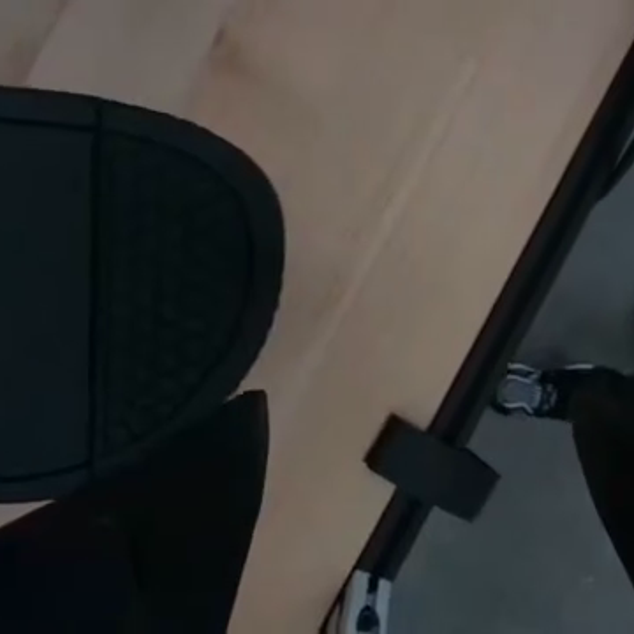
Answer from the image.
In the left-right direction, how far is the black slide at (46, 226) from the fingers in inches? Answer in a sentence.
Measured left/right from the fingertips, the black slide at (46, 226) sits 3.4 inches to the left.
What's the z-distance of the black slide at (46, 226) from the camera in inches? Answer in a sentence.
The depth of the black slide at (46, 226) is 5.1 inches.
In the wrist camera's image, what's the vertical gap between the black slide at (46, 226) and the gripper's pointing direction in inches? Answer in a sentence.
The TCP, moving up or down in the tool frame to center on the black slide at (46, 226), needs to go 1.2 inches up.
